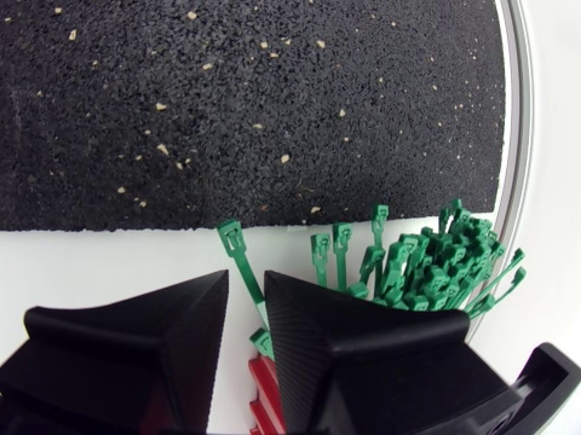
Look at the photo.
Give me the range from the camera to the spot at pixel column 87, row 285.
Approx. 0.123 m.
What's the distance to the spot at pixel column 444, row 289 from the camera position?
Approx. 0.122 m.
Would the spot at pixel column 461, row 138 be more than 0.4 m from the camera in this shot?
No.
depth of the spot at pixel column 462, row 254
Approx. 0.119 m.
